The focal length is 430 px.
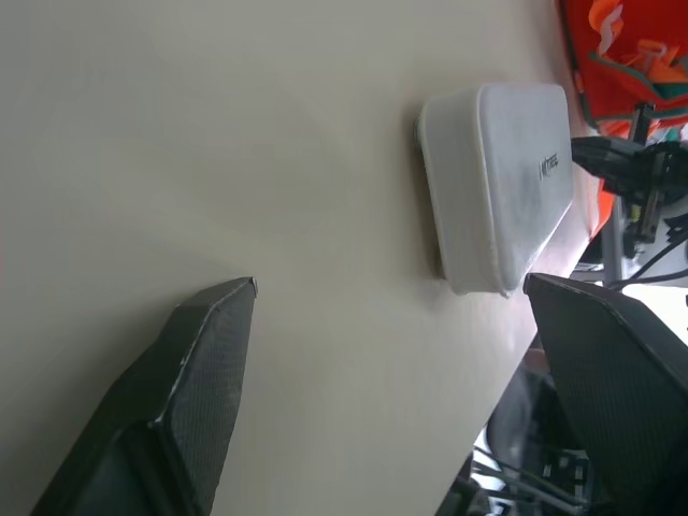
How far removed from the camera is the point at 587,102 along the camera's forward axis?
0.44m

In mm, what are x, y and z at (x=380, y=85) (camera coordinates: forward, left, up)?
(146, -12, 60)

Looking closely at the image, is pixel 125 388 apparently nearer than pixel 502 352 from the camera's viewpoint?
Yes

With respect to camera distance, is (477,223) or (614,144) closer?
(477,223)

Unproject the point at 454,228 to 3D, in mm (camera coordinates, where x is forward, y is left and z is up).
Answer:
(156, -40, 11)

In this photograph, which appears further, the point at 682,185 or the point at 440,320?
the point at 682,185

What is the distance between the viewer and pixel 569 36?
0.40 meters

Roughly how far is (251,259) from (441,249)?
0.09 metres

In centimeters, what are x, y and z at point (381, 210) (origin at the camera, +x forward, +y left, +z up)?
(14.7, -1.3, 1.7)

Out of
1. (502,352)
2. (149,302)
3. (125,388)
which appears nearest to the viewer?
(125,388)

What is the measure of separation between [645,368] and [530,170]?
128mm

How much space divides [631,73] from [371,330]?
16.67 inches

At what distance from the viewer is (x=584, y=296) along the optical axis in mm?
78

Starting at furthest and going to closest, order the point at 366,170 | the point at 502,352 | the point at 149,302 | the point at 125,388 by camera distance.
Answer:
the point at 502,352 > the point at 366,170 > the point at 149,302 > the point at 125,388

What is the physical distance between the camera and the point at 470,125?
5.45 inches

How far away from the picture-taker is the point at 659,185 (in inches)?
12.80

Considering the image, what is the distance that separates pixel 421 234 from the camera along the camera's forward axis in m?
0.17

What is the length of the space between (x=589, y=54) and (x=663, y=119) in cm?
9.5

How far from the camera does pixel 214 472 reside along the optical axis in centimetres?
7.0

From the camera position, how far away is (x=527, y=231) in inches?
6.46

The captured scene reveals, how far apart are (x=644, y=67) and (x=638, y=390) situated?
453 mm

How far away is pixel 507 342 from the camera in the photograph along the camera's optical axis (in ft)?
0.81

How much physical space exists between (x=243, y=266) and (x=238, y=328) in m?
0.02
